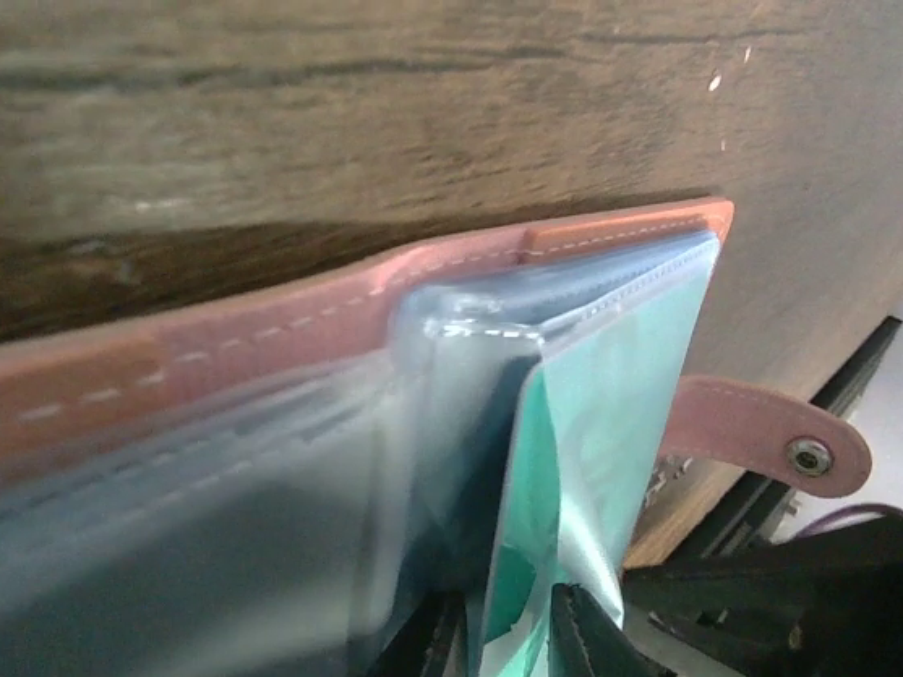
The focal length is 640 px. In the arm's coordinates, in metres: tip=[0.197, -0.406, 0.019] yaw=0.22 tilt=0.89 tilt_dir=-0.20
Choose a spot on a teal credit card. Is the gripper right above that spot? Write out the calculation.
Teal credit card: at (597, 397)
Where the gripper would land: (508, 625)
Error right in the image ≈ 0.026 m
Error up in the image ≈ 0.025 m
Image right, in the arm's axes = (cos(yaw), sin(yaw)) = (cos(0.22), sin(0.22)) = (0.976, 0.218)
Image up, in the arm's axes = (-sin(yaw), cos(yaw)) = (-0.218, 0.976)
Move = error right × image right + error up × image up = 0.026 × (0.976, 0.218) + 0.025 × (-0.218, 0.976) = (0.020, 0.030) m
Target = tip + move = (0.197, -0.406) + (0.020, 0.030) = (0.217, -0.376) m
Length of the move = √(0.020² + 0.030²) = 0.036 m
Lined up (within 0.02 m)? 0.036 ≥ 0.02, so no
